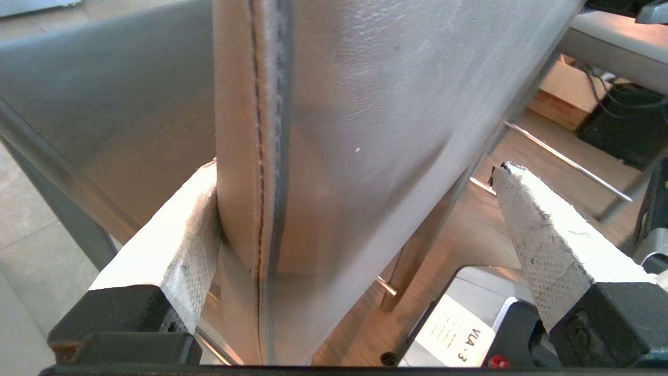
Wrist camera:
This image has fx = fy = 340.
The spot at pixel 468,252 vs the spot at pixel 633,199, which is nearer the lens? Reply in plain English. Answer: The nearer to the camera, of the spot at pixel 468,252 and the spot at pixel 633,199, is the spot at pixel 468,252.
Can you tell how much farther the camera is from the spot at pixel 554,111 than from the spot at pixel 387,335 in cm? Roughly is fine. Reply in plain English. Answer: The depth offset of the spot at pixel 554,111 relative to the spot at pixel 387,335 is 60 cm.
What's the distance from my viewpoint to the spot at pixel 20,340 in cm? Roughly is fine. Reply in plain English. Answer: The spot at pixel 20,340 has a depth from the camera of 64 cm.
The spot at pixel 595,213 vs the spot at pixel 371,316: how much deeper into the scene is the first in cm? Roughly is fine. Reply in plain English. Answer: From the camera, the spot at pixel 595,213 is more distant than the spot at pixel 371,316 by 35 cm.
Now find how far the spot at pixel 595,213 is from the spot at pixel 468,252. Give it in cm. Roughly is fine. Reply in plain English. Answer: The spot at pixel 468,252 and the spot at pixel 595,213 are 55 cm apart.
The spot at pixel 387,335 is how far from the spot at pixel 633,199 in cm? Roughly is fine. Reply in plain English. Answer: The spot at pixel 633,199 and the spot at pixel 387,335 are 108 cm apart.
